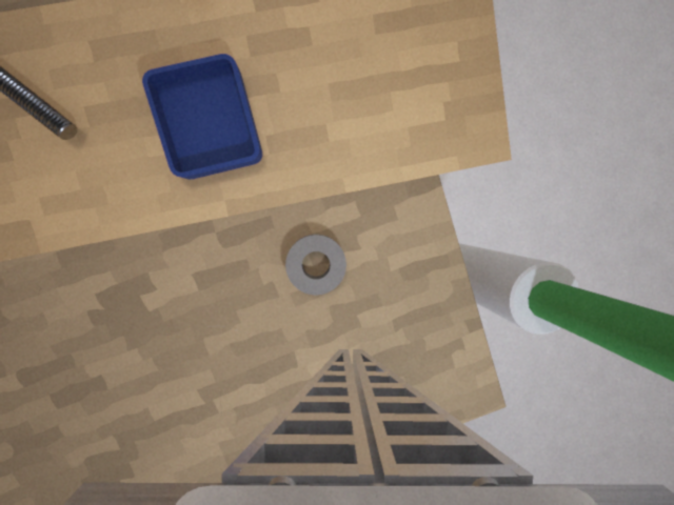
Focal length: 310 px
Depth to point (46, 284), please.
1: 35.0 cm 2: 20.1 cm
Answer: 1
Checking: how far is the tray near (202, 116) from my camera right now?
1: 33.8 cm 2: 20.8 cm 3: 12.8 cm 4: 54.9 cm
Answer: 1
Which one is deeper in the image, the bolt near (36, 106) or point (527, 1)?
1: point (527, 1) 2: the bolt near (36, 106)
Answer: 1
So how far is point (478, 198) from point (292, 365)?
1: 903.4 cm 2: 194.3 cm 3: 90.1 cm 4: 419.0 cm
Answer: 3
